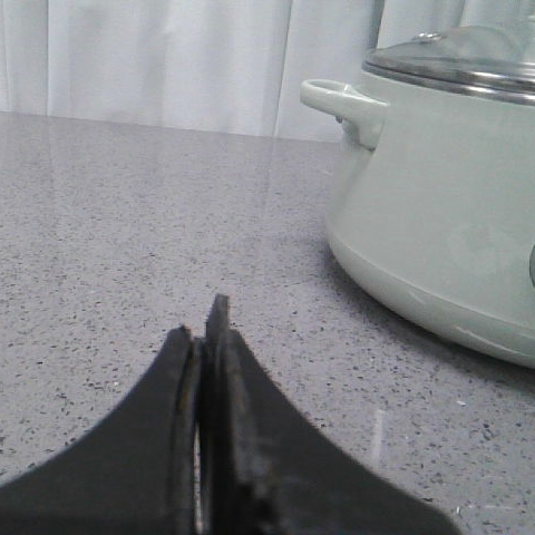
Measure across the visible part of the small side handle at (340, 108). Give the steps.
Physical size ≈ 5.3 cm
Endpoints: (300, 89), (381, 128)
Size in pixels = sqrt((381 - 300)^2 + (128 - 89)^2) = 90 px
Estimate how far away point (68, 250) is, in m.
0.375
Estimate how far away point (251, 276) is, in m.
0.359
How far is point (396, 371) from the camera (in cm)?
27.5
